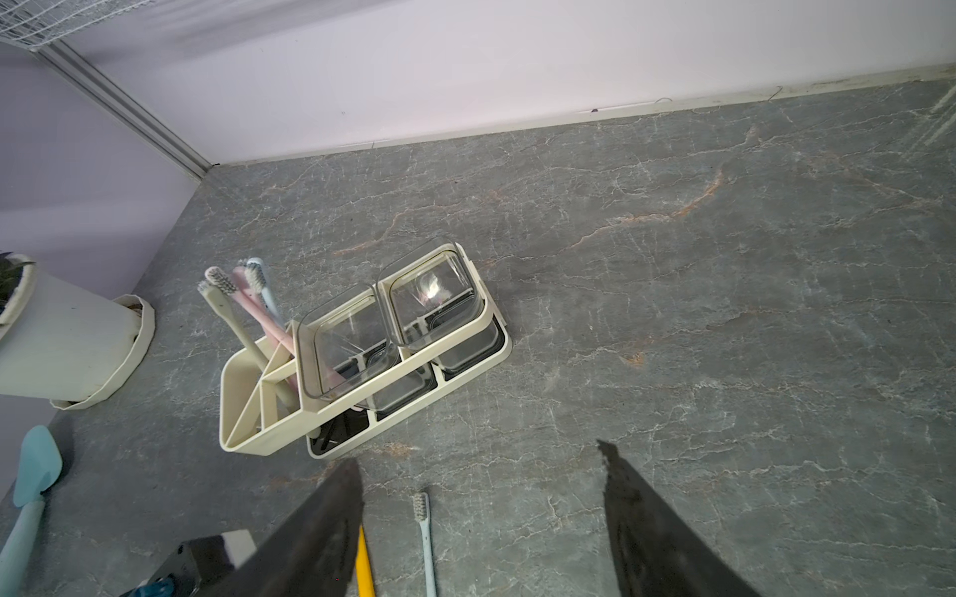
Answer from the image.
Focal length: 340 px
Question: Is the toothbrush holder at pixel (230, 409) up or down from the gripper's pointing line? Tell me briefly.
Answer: It's down.

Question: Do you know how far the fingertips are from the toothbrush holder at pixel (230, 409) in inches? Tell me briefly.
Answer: The toothbrush holder at pixel (230, 409) is 10.8 inches away.

